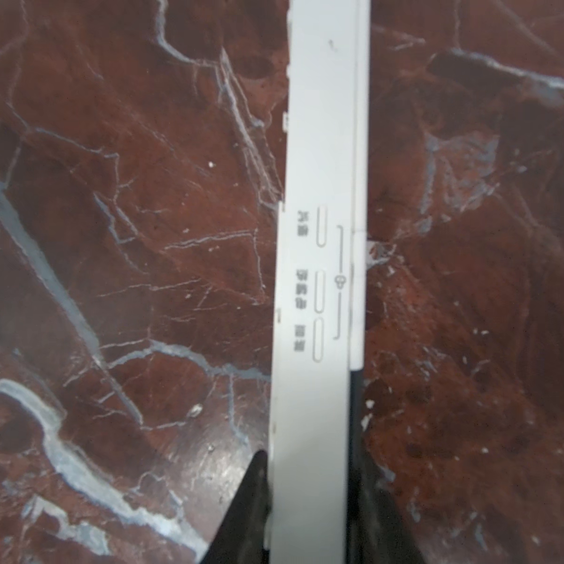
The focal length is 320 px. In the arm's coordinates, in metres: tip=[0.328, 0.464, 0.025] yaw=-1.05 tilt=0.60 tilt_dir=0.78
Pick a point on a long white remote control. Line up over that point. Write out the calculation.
Long white remote control: at (323, 244)
Spot straight below the gripper: (304, 465)
Gap right in the picture ≈ 0.008 m
Gap up in the picture ≈ 0.059 m
Picture right, in the arm's axes = (cos(yaw), sin(yaw)) = (cos(-1.05), sin(-1.05)) = (0.498, -0.867)
Picture up, in the arm's axes = (-sin(yaw), cos(yaw)) = (0.867, 0.498)
Move = gap right * picture right + gap up * picture up = 0.008 * (0.498, -0.867) + 0.059 * (0.867, 0.498) = (0.055, 0.022) m
New position = tip + move = (0.328, 0.464) + (0.055, 0.022) = (0.383, 0.486) m
Distance to move = sqrt(0.055^2 + 0.022^2) = 0.059 m
Lined up before moving (within 0.02 m)? 0.059 >= 0.02, so no
